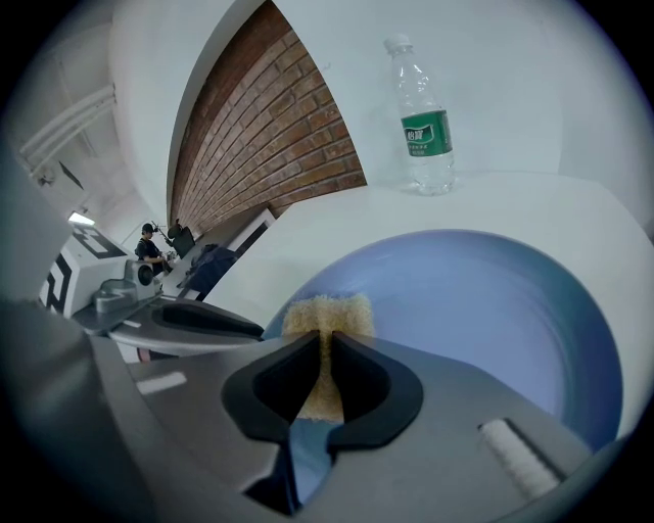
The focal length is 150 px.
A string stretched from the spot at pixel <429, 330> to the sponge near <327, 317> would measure 0.08 metres.
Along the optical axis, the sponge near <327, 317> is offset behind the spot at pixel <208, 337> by 0.04 metres.
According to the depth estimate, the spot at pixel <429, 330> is 0.09 metres from the camera.
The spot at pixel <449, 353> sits 0.08 metres from the camera.
